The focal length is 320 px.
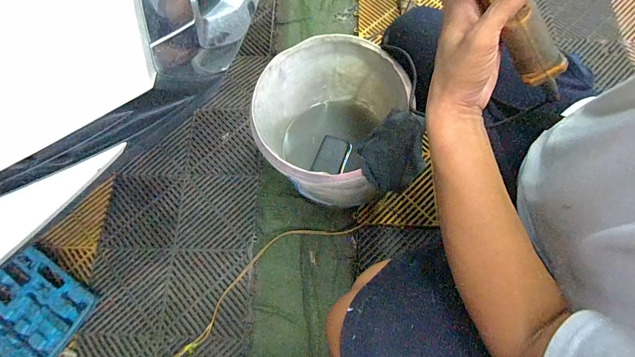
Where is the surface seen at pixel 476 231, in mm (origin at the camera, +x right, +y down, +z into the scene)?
(149, 49, 294)

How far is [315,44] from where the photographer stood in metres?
0.628

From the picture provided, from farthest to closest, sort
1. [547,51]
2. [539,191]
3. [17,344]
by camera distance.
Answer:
[17,344] → [539,191] → [547,51]

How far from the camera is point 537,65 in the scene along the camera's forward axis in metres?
0.300

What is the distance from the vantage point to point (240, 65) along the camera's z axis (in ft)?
3.149

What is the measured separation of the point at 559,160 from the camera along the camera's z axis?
34.5cm

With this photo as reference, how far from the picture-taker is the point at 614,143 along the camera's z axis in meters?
0.275

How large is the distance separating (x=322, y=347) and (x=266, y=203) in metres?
0.368

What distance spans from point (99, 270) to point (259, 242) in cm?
40.1

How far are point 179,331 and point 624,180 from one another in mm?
825

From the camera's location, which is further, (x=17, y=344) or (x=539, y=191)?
(x=17, y=344)

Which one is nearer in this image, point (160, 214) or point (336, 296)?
point (336, 296)

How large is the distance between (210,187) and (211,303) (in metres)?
0.293

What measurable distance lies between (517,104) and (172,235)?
0.799m

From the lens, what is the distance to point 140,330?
734 millimetres

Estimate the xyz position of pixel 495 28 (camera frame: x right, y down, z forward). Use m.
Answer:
(0.147, -0.123, 0.259)

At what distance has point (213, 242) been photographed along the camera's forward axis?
0.802m

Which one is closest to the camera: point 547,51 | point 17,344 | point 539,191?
point 547,51

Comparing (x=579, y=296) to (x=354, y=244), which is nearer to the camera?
(x=579, y=296)

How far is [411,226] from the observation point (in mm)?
782

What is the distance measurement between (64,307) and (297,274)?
1.787 ft

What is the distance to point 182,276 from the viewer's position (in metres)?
0.780

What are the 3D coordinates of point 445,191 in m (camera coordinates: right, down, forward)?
(0.130, 0.013, 0.318)
